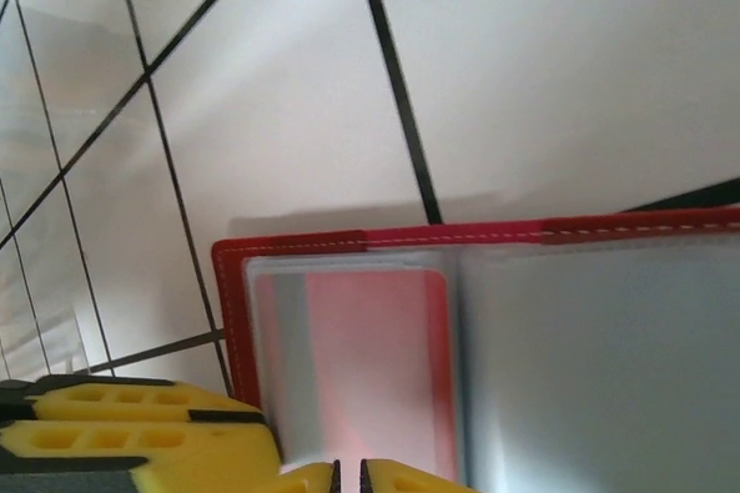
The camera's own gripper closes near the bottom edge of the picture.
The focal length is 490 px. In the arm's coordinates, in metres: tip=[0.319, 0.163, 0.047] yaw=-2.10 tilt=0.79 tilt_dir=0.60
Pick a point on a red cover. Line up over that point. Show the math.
Red cover: pixel (232, 325)
Going straight down, the gripper lands at: (433, 437)
Offset right in the picture ~ -0.076 m
Offset up in the picture ~ 0.017 m
Picture right, in the arm's axes = (cos(yaw), sin(yaw)) = (cos(-2.10), sin(-2.10)) = (-0.505, -0.863)
Picture up, in the arm's axes = (-sin(yaw), cos(yaw)) = (0.863, -0.505)
Move = offset right * picture right + offset up * picture up = -0.076 * (-0.505, -0.863) + 0.017 * (0.863, -0.505) = (0.053, 0.057) m
Goal = tip + move = (0.319, 0.163) + (0.053, 0.057) = (0.372, 0.220) m
Length of the move = sqrt(0.053**2 + 0.057**2) = 0.078 m
Lined up already (within 0.02 m)? 0.078 >= 0.02, so no
